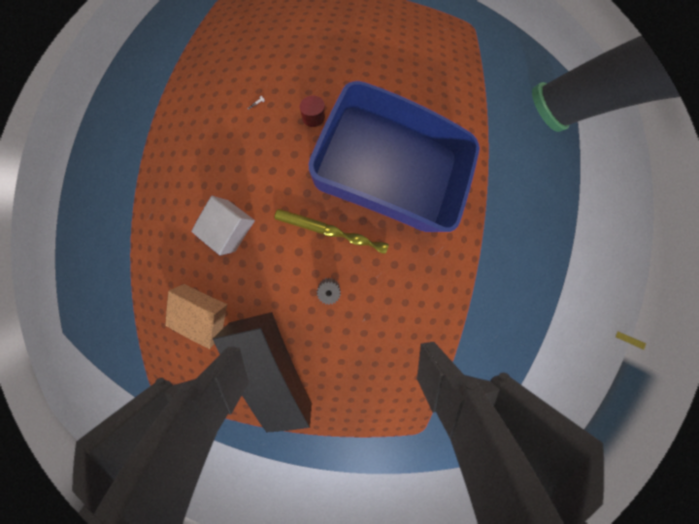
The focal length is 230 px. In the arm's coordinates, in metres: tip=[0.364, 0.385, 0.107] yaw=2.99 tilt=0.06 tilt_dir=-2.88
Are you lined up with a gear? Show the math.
Gear: pixel (331, 286)
Spot straight below the gripper: (329, 303)
Error right in the image ≈ 0.004 m
Error up in the image ≈ 0.017 m
Image right, in the arm's axes = (cos(yaw), sin(yaw)) = (cos(2.99), sin(2.99)) = (-0.989, 0.151)
Image up, in the arm's axes = (-sin(yaw), cos(yaw)) = (-0.151, -0.989)
Move = error right × image right + error up × image up = 0.004 × (-0.989, 0.151) + 0.017 × (-0.151, -0.989) = (-0.007, -0.016) m
Target = tip + move = (0.364, 0.385) + (-0.007, -0.016) = (0.357, 0.369) m
Distance to move = √((-0.007)² + (-0.016)²) = 0.017 m
Lined up (within 0.02 m)? 0.017 < 0.02, so yes
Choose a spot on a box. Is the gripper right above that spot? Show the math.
Box: pixel (268, 374)
Spot straight below the gripper: (329, 303)
Error right in the image ≈ -0.063 m
Error up in the image ≈ -0.063 m
Image right, in the arm's axes = (cos(yaw), sin(yaw)) = (cos(2.99), sin(2.99)) = (-0.989, 0.151)
Image up, in the arm's axes = (-sin(yaw), cos(yaw)) = (-0.151, -0.989)
Move = error right × image right + error up × image up = -0.063 × (-0.989, 0.151) + (-0.063) × (-0.151, -0.989) = (0.072, 0.053) m
Target = tip + move = (0.364, 0.385) + (0.072, 0.053) = (0.436, 0.438) m
Distance to move = √(0.072² + 0.053²) = 0.089 m
Lined up (within 0.02 m)? 0.089 ≥ 0.02, so no
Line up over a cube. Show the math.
Cube: pixel (222, 225)
Spot straight below the gripper: (329, 303)
Error right in the image ≈ -0.091 m
Error up in the image ≈ 0.079 m
Image right, in the arm's axes = (cos(yaw), sin(yaw)) = (cos(2.99), sin(2.99)) = (-0.989, 0.151)
Image up, in the arm's axes = (-sin(yaw), cos(yaw)) = (-0.151, -0.989)
Move = error right × image right + error up × image up = -0.091 × (-0.989, 0.151) + 0.079 × (-0.151, -0.989) = (0.078, -0.092) m
Target = tip + move = (0.364, 0.385) + (0.078, -0.092) = (0.442, 0.293) m
Distance to move = √(0.078² + (-0.092)²) = 0.121 m
Already lined up (within 0.02 m)? 0.121 ≥ 0.02, so no
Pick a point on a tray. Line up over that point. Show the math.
Tray: pixel (395, 158)
Spot straight below the gripper: (329, 303)
Error right in the image ≈ 0.074 m
Error up in the image ≈ 0.142 m
Image right, in the arm's axes = (cos(yaw), sin(yaw)) = (cos(2.99), sin(2.99)) = (-0.989, 0.151)
Image up, in the arm's axes = (-sin(yaw), cos(yaw)) = (-0.151, -0.989)
Move = error right × image right + error up × image up = 0.074 × (-0.989, 0.151) + 0.142 × (-0.151, -0.989) = (-0.095, -0.129) m
Target = tip + move = (0.364, 0.385) + (-0.095, -0.129) = (0.269, 0.256) m
Distance to move = √((-0.095)² + (-0.129)²) = 0.160 m
Already lined up (within 0.02 m)? 0.160 ≥ 0.02, so no
